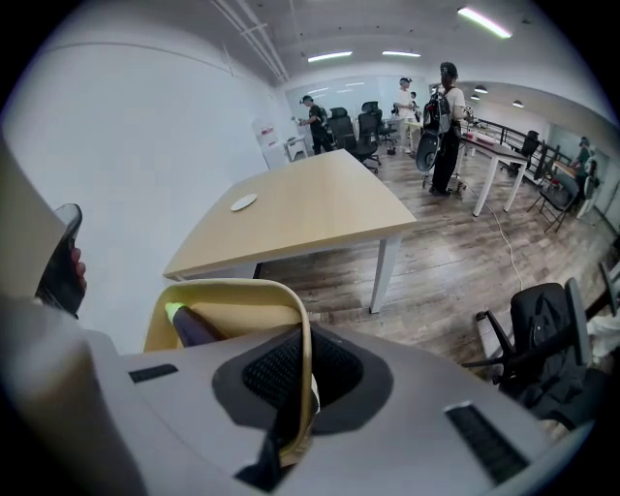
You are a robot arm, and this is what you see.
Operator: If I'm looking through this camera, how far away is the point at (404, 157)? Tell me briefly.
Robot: The depth of the point at (404, 157) is 2.492 meters.
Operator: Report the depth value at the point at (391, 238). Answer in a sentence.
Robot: The camera's distance to the point at (391, 238) comes out to 0.380 meters.
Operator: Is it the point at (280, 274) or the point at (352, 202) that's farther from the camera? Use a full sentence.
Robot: Looking at the point at (280, 274) and the point at (352, 202), the one further back is the point at (280, 274).
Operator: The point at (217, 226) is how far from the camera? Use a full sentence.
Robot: The camera is separated from the point at (217, 226) by 0.608 meters.
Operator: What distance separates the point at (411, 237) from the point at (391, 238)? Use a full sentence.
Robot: The estimated distance from the point at (391, 238) to the point at (411, 237) is 1.018 meters.
